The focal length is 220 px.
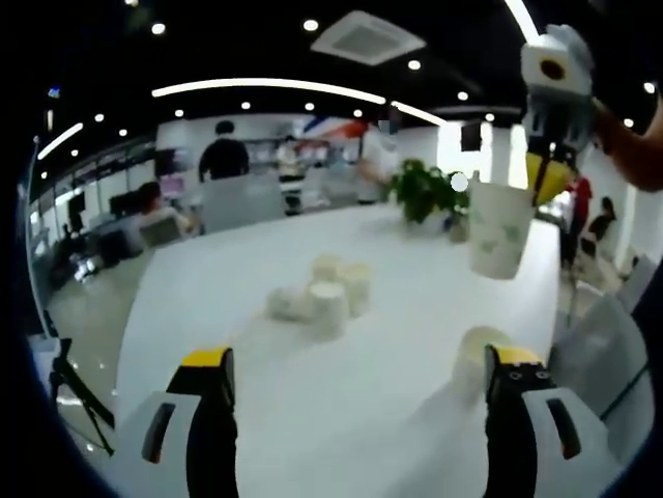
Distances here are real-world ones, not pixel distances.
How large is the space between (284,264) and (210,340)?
33.4cm

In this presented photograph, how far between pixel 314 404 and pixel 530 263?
2.699 feet

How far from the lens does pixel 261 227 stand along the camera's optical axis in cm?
98.2

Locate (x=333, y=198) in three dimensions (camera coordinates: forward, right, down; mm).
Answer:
(2482, -238, -648)

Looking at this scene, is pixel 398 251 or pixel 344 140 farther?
pixel 344 140

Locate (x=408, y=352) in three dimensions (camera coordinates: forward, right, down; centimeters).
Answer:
(31.9, 8.7, 15.3)

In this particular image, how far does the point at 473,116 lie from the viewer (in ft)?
12.644

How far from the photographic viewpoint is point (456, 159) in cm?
454.6

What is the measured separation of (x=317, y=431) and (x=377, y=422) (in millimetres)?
72

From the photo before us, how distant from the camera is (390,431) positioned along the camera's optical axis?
7.70 inches

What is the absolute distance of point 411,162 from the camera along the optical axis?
2.815 feet

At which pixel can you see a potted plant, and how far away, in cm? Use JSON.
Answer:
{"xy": [425, 192], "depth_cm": 74.8}

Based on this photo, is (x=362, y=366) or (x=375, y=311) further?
(x=375, y=311)

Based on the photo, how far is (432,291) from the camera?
485mm

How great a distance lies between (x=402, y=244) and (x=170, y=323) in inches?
29.02

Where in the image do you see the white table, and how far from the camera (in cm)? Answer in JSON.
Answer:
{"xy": [228, 311], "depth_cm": 39.6}

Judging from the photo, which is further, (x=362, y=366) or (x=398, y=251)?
(x=398, y=251)

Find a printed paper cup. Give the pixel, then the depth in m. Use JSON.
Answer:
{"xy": [499, 228], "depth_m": 0.154}

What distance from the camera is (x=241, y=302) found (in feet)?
1.408

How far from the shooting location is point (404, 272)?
1.886 feet
